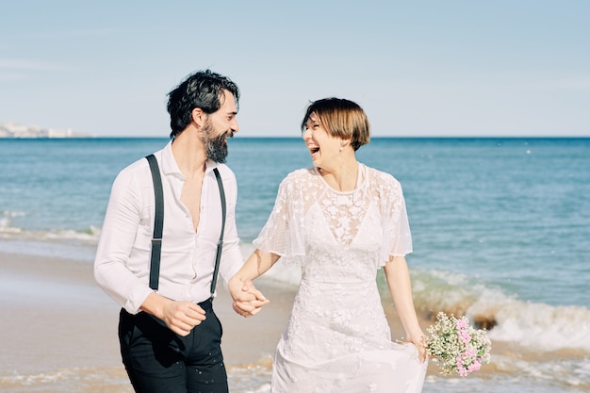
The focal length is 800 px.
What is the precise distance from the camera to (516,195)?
34.2 metres

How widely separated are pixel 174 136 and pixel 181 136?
0.07 m

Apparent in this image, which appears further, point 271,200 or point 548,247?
point 271,200

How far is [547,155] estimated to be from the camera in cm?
7194

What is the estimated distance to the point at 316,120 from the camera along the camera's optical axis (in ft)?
12.8

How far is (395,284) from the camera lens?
3971mm

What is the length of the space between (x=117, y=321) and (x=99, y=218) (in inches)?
598

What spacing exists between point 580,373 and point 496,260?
8920 mm

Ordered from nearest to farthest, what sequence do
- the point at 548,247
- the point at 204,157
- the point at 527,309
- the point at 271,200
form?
the point at 204,157, the point at 527,309, the point at 548,247, the point at 271,200

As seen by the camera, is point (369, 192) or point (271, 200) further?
point (271, 200)

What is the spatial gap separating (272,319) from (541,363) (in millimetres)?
3358

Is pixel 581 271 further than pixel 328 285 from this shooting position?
Yes

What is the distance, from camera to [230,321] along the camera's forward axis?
32.3ft

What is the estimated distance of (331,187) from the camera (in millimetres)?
3977

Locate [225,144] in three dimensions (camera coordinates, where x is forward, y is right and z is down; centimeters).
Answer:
(374, -32, -24)

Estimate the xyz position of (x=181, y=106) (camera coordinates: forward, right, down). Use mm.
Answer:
(3721, -527, -416)

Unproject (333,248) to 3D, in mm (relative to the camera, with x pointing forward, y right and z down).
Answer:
(3846, 183, 249)

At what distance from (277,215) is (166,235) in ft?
2.39

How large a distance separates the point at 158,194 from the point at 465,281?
11.6m

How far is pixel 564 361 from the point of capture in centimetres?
866

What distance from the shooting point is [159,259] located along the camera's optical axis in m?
3.44

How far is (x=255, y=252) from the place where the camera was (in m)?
4.04

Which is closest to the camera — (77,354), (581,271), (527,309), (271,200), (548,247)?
(77,354)
